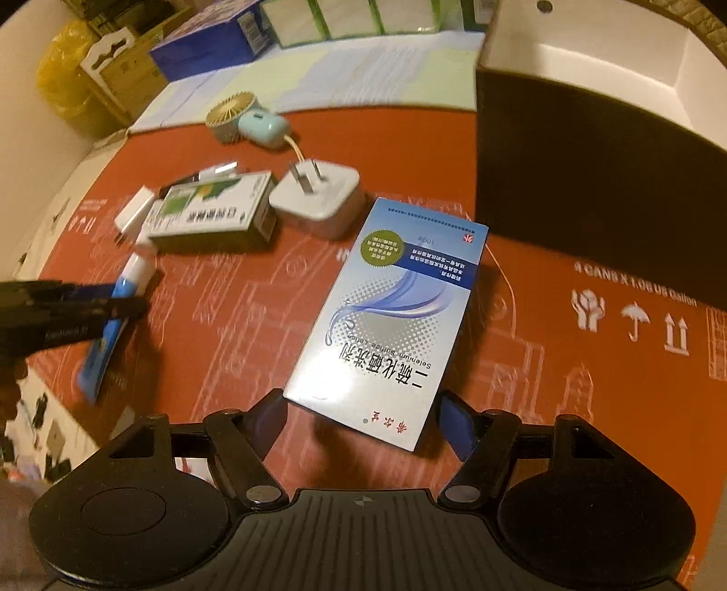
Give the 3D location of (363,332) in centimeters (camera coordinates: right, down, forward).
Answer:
(0.1, 0.7, 13.5)

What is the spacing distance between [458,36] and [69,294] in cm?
52.6

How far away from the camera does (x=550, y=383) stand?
16.4 cm

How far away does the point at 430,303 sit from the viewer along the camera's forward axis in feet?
0.44

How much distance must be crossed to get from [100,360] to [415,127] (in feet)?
1.10

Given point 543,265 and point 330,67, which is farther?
point 330,67

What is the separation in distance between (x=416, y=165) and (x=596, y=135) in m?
0.16

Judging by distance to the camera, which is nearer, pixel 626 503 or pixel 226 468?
pixel 626 503

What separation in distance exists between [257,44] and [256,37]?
0.039ft

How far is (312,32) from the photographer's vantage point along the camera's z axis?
0.37 metres

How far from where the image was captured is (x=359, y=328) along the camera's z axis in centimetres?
13.6

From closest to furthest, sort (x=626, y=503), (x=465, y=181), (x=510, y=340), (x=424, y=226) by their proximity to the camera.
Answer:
(x=626, y=503) → (x=424, y=226) → (x=510, y=340) → (x=465, y=181)

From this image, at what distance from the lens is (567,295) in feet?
0.59

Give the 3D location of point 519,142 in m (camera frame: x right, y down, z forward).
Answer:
(0.072, -0.079, 0.130)

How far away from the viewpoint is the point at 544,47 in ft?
0.93

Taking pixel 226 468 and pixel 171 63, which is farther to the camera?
pixel 171 63

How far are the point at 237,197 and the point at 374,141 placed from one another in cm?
12.7

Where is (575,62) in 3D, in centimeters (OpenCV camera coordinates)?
(25.9, -30.6, 26.5)

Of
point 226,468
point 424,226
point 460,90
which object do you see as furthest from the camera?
point 460,90

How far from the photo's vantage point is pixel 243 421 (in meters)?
0.10

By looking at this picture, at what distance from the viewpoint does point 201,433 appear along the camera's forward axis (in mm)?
84

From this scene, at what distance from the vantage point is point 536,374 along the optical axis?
0.17m

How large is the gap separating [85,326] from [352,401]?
0.19m
